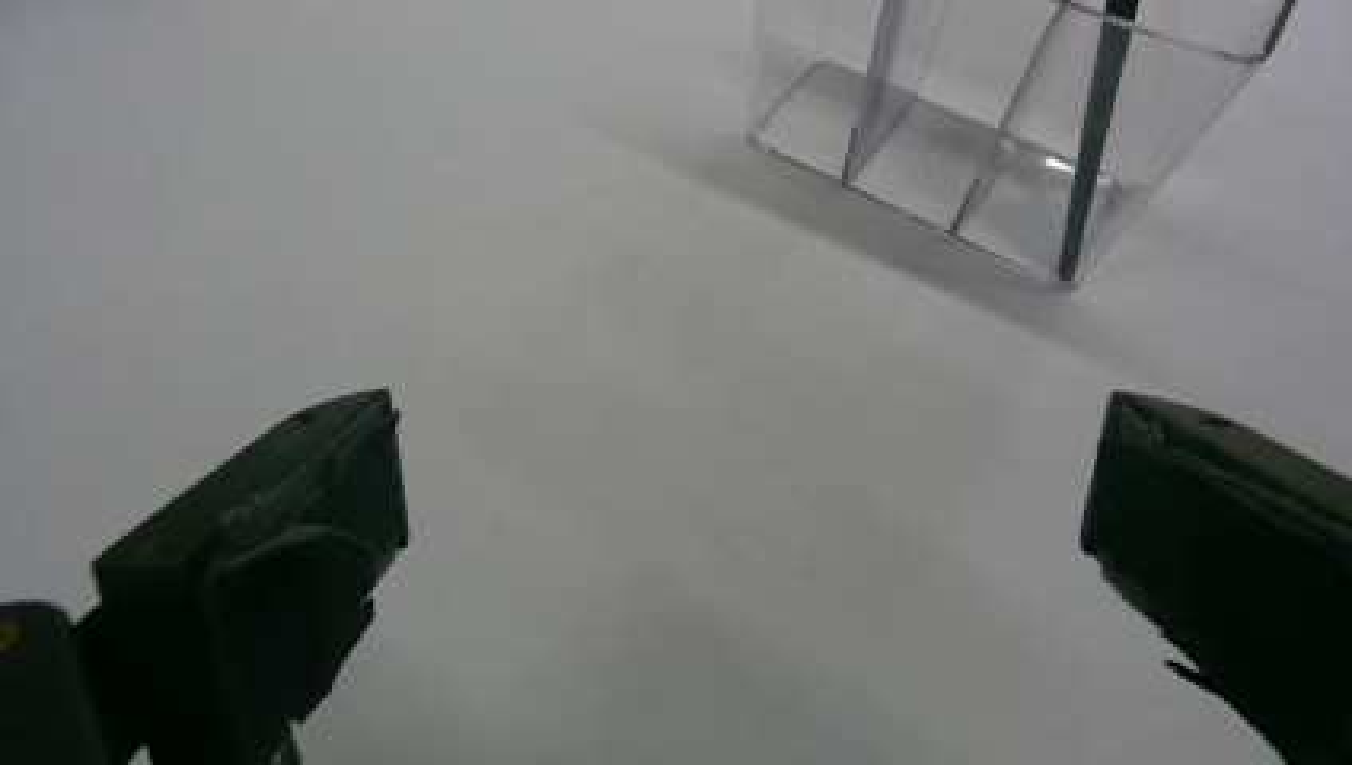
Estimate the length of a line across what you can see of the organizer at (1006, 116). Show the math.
Actual size ~ 13.5 cm
Edge pixels: (754, 143), (1194, 143)
Size in the image = 1194 - 754 = 440 px
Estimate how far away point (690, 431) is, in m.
0.21
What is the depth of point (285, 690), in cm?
6.4
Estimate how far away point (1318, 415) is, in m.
0.20
